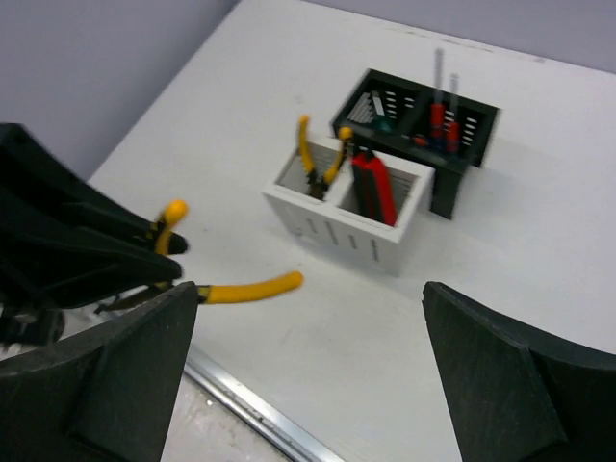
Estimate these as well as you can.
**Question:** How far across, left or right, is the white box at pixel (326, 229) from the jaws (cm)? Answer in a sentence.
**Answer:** Taken left-right from the claw, the white box at pixel (326, 229) is located 2.2 cm right.

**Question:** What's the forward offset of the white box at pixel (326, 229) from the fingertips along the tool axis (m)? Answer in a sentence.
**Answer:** The axial distance from the jaws to the white box at pixel (326, 229) is 0.253 m.

